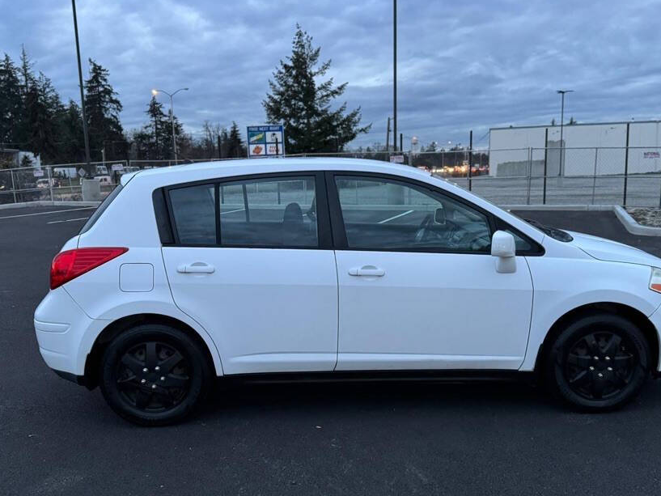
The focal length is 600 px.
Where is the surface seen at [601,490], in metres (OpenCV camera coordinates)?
(1.40, 1.26, 3.00)

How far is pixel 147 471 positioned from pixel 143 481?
0.35ft

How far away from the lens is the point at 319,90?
111ft

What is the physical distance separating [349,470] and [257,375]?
3.03 ft

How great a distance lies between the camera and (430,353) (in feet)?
12.5

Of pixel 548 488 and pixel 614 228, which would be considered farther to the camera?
pixel 614 228

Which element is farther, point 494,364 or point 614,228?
point 614,228

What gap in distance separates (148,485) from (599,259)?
3043 mm

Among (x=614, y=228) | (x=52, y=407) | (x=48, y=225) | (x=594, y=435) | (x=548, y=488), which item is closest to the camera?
(x=548, y=488)

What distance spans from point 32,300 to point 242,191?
5.15 metres

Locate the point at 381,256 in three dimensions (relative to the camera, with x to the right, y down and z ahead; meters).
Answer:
(0.32, 0.05, 3.77)

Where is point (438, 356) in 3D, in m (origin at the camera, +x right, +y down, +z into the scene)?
(0.70, 0.70, 3.81)

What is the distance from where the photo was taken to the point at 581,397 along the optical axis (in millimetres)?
3863

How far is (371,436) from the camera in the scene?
371 centimetres

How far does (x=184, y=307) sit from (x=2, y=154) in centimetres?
4902

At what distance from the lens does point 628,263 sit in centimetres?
382

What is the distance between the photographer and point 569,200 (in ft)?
78.7

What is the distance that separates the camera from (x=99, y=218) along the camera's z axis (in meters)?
3.91

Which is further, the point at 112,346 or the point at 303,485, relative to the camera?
the point at 112,346

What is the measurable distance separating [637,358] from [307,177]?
2456 millimetres

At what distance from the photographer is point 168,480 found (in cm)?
328

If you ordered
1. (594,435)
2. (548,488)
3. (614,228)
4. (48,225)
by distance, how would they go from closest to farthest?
(548,488)
(594,435)
(614,228)
(48,225)

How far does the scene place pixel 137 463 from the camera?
348cm
